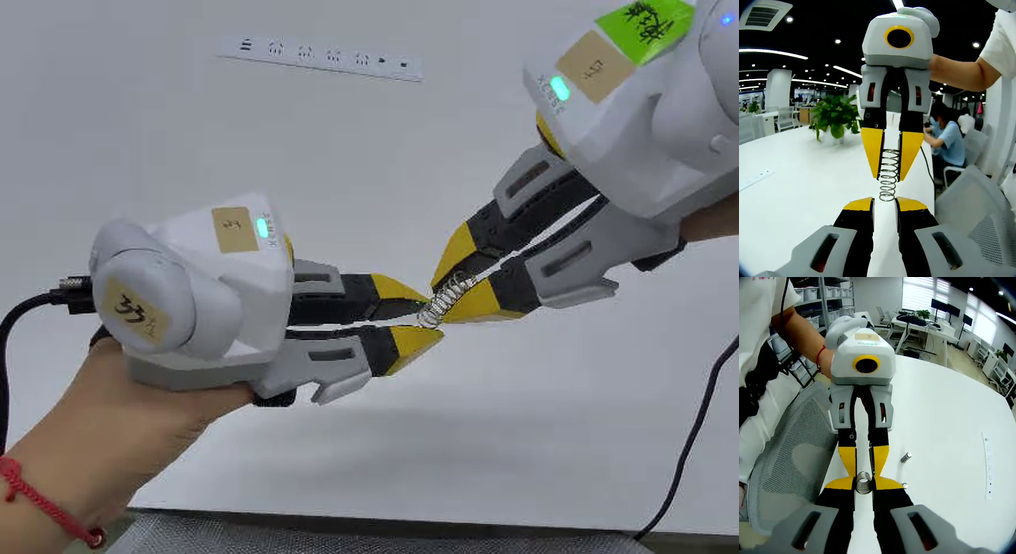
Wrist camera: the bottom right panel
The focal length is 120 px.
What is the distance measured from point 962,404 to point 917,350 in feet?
8.077

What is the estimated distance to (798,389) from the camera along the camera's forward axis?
0.266m

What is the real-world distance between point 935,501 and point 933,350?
2.990 meters

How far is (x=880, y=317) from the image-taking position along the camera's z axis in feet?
8.684

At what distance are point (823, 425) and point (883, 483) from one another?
1.030 feet

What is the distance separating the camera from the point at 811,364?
5.275ft

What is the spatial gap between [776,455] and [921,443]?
1.348 feet

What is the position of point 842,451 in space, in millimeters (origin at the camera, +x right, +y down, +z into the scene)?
(-42, 44, 138)

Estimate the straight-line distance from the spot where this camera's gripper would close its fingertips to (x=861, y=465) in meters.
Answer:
0.206

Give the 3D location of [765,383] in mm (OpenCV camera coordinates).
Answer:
(-198, -61, 143)

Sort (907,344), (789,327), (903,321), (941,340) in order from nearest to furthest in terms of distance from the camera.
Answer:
(789,327) → (903,321) → (941,340) → (907,344)

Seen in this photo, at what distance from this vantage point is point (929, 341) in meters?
2.197

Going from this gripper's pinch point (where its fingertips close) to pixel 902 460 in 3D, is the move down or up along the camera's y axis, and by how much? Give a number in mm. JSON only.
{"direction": "down", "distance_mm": 60}

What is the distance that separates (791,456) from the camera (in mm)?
245

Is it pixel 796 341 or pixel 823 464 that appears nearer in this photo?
pixel 796 341

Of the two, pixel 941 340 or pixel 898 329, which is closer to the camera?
pixel 898 329

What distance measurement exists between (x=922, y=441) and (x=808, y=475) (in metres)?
0.367

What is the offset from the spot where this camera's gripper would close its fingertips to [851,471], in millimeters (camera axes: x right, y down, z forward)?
(-21, 2, 11)

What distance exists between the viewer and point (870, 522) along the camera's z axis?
0.719 ft

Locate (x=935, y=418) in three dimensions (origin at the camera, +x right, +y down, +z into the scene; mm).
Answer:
(220, 8, 425)

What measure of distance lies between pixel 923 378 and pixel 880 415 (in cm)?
50.5

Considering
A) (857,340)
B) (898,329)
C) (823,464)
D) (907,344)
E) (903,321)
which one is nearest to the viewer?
(857,340)

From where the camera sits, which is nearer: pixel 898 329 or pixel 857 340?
pixel 857 340

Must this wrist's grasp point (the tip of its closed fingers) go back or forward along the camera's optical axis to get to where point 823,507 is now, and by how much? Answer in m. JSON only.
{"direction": "back", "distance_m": 0.074}

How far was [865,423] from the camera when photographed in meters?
0.392

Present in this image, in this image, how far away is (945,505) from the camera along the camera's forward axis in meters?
0.243

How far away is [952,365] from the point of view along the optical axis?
2.267 m
